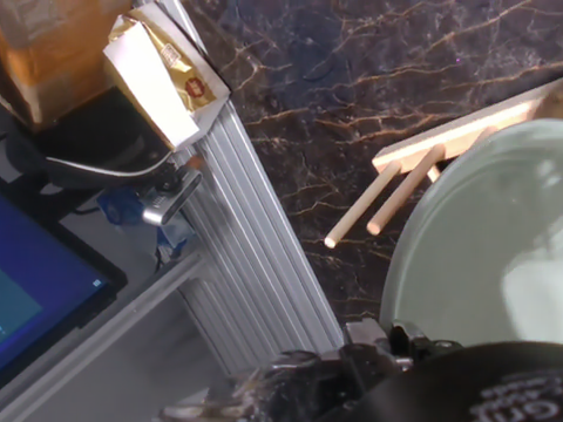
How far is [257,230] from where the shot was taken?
663 millimetres

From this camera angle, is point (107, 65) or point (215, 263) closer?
point (107, 65)

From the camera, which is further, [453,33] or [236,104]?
[236,104]

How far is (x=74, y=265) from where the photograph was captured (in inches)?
21.61

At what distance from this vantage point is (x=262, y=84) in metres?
0.50

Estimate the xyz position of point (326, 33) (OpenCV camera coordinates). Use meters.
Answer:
(0.035, -0.139, 0.417)

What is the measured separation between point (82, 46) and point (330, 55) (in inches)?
10.34

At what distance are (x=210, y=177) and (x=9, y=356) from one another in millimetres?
295

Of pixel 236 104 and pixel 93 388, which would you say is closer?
pixel 236 104

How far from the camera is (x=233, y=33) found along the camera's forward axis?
0.48m

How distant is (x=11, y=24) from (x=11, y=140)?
0.476 ft

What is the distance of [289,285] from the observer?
689mm

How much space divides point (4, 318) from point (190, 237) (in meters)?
0.31

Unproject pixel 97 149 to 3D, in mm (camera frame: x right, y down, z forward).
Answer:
(-205, -69, 600)

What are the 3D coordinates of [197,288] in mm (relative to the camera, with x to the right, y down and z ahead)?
(-144, 134, 914)

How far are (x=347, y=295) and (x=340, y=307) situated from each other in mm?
31

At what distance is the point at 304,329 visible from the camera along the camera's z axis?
2.403 ft

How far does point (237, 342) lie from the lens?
3.046 ft

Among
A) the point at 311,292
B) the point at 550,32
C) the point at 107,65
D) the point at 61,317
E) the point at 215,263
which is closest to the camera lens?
the point at 550,32

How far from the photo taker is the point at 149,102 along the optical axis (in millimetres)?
527

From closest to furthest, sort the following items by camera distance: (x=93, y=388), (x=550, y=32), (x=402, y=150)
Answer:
(x=550, y=32) → (x=402, y=150) → (x=93, y=388)

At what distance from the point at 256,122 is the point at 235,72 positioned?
0.176 ft

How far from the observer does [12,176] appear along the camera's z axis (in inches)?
29.53
